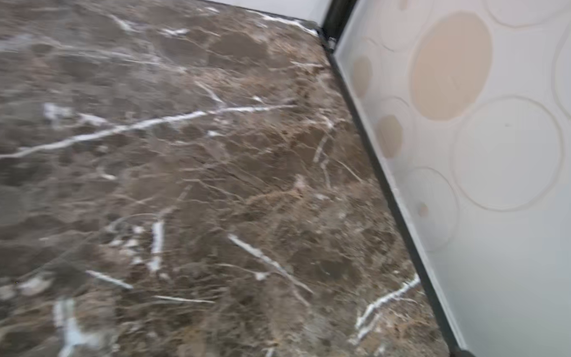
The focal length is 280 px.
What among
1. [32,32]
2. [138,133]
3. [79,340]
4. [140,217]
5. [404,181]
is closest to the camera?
[79,340]

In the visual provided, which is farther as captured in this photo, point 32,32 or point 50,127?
point 32,32

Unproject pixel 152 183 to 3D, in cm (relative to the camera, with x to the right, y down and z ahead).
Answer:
(-11.0, 0.6, 24.9)

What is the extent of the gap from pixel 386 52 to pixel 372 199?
0.217 metres

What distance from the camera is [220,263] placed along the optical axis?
0.229 m

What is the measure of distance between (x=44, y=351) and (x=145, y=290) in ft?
0.192

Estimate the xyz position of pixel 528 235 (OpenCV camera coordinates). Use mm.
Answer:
(230, 50, 242)

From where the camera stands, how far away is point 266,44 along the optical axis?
39.3cm

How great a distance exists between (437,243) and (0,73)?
456 mm

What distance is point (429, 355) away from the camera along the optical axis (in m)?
0.234

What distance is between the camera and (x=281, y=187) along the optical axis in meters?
0.284

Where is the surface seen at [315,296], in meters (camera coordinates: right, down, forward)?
(0.027, 0.096, 0.235)

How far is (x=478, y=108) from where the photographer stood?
0.934 feet

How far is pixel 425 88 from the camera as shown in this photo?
1.137ft

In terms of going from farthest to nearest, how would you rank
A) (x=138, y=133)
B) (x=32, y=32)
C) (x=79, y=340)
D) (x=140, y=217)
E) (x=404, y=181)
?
(x=404, y=181) > (x=32, y=32) > (x=138, y=133) > (x=140, y=217) > (x=79, y=340)

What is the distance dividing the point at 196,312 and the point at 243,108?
200mm

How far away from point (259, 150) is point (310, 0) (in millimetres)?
291

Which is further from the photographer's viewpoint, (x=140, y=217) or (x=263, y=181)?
(x=263, y=181)

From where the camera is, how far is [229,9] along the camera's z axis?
16.04 inches

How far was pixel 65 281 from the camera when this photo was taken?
197mm

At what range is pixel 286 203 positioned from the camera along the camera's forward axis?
276 mm

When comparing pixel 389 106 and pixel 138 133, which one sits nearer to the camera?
pixel 138 133

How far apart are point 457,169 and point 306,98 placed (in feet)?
0.643
